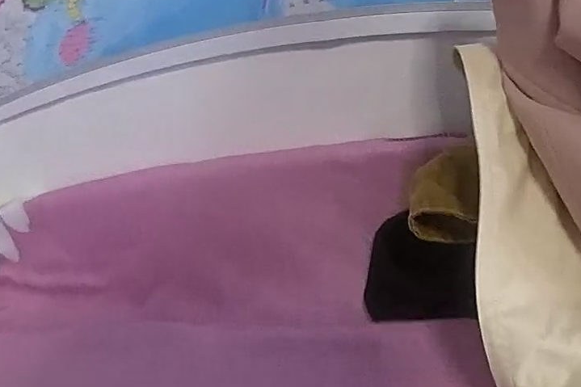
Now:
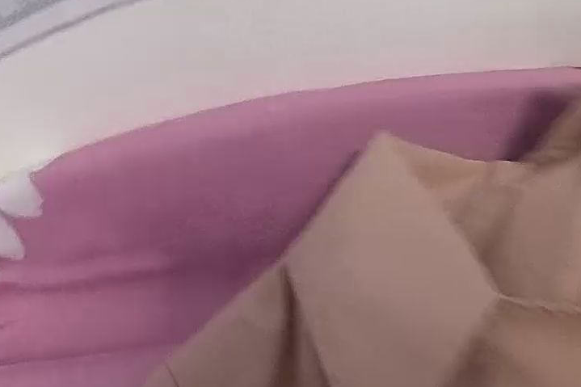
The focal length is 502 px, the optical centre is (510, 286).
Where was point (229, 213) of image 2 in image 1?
[138, 248]
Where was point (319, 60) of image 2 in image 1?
[187, 137]
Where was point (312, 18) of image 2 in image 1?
[180, 108]
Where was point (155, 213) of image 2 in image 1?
[94, 243]
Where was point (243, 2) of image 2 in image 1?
[139, 97]
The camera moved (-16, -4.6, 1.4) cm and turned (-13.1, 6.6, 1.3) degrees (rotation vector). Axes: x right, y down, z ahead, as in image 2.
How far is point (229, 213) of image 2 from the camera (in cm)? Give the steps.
Same point in image 1: (138, 248)
Lens distortion: too large to triangulate
Estimated depth ~ 23.9 cm
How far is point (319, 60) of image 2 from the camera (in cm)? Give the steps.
Same point in image 1: (187, 137)
Lens distortion: too large to triangulate
Estimated depth ~ 20.8 cm
